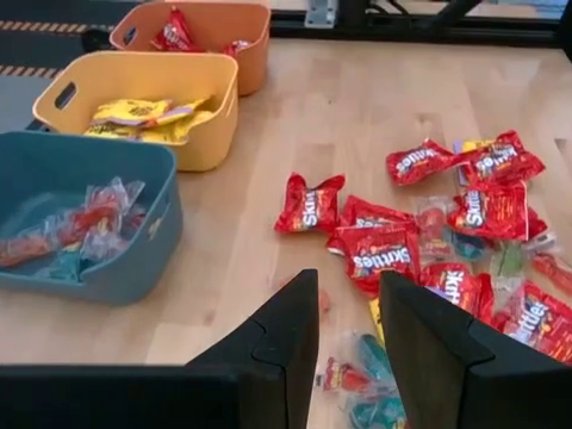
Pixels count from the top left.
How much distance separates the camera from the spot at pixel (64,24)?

287.3 cm

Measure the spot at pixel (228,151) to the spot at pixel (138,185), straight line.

12.2 cm

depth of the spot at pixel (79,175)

42.4 cm

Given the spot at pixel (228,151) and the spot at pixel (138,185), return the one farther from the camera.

the spot at pixel (228,151)

